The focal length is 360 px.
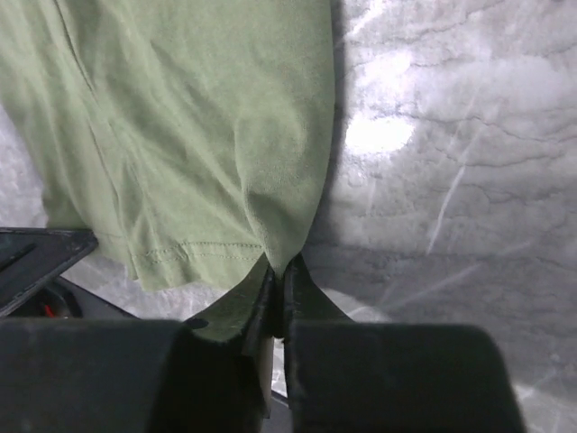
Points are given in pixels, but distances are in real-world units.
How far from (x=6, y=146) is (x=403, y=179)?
33.3 cm

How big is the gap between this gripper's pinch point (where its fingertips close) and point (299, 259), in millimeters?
20

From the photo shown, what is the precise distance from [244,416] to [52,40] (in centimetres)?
21.5

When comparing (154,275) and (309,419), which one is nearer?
(309,419)

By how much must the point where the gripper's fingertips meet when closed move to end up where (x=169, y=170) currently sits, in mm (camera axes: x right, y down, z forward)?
(-53, -39, 16)

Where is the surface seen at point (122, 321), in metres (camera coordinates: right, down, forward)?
(-0.017, 0.010, 0.034)

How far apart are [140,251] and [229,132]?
109 mm

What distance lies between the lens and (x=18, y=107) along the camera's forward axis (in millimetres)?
241

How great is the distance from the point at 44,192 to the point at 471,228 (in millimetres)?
288

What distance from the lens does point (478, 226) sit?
10.2 centimetres

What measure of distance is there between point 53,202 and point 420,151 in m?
0.268

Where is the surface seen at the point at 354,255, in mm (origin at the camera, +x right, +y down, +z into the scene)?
(22, 15, 133)

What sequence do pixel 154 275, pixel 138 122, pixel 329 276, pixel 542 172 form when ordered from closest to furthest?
pixel 542 172 → pixel 329 276 → pixel 138 122 → pixel 154 275

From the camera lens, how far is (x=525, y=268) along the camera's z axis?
3.92 inches

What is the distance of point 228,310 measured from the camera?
0.083 m

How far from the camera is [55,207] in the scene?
0.260 meters

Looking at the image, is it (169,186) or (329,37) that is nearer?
(329,37)

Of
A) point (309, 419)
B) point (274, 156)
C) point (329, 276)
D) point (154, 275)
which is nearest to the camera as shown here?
point (309, 419)

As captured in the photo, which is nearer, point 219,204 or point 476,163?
point 476,163

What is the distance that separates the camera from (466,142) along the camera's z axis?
94mm

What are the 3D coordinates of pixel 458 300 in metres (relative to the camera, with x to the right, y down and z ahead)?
(0.054, 0.028, 0.116)

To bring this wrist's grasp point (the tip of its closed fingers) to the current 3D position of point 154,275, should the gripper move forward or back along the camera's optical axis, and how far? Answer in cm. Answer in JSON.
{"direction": "forward", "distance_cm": 5.8}

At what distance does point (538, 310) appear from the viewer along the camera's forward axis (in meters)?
0.103

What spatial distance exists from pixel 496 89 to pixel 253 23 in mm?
73

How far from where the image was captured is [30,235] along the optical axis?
0.239 metres

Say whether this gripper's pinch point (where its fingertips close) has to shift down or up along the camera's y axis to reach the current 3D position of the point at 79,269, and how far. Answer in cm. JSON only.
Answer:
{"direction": "down", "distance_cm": 3.2}

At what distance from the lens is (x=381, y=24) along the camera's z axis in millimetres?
93
